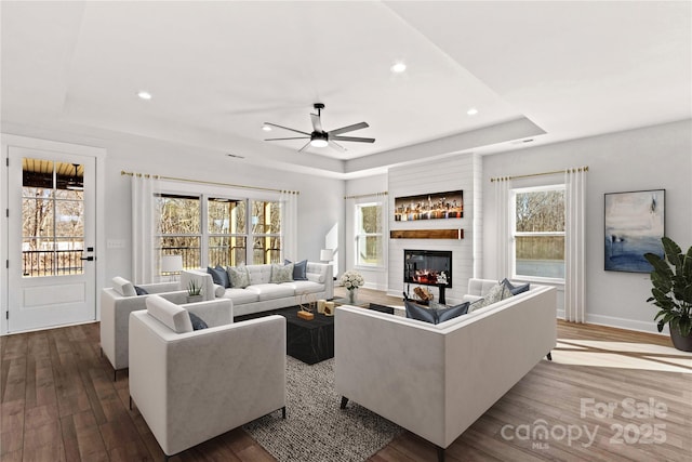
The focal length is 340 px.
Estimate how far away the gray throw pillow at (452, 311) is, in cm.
222.5
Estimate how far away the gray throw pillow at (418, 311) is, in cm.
218.2
